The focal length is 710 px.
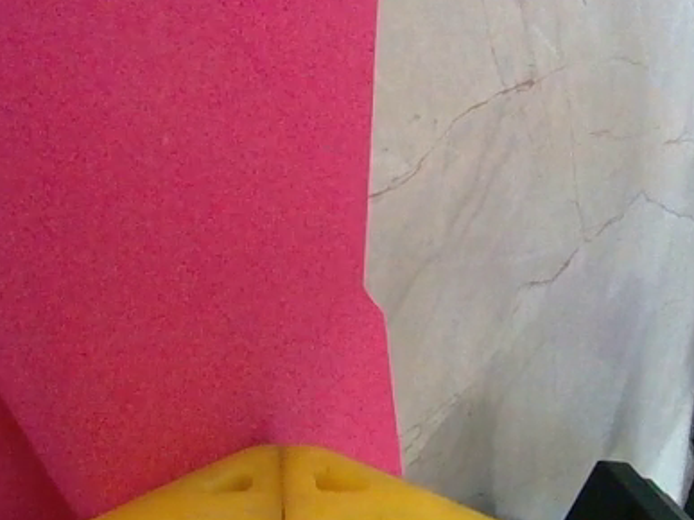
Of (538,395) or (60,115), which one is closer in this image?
(60,115)

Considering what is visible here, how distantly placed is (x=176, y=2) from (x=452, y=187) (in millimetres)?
67

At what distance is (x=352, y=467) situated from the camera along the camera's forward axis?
8.5 cm

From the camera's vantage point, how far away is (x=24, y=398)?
66 millimetres

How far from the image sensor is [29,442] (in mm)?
67

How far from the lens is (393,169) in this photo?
108mm

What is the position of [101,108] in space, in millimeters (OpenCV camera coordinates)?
(-23, -14, 64)

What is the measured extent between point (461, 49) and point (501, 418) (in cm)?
9.0

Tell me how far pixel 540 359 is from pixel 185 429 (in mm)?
115

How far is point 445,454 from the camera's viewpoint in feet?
0.491

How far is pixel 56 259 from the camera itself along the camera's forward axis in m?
0.064

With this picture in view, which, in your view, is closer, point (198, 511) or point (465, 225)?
point (198, 511)

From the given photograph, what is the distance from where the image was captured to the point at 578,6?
0.461 feet

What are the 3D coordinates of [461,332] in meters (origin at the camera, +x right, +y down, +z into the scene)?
(0.022, 0.014, 0.140)

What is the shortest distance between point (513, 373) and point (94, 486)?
0.368 ft

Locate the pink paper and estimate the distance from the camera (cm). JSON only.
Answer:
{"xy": [74, 146], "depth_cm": 6.3}

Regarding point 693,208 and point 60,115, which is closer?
point 60,115

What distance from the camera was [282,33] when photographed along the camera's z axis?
0.256 feet
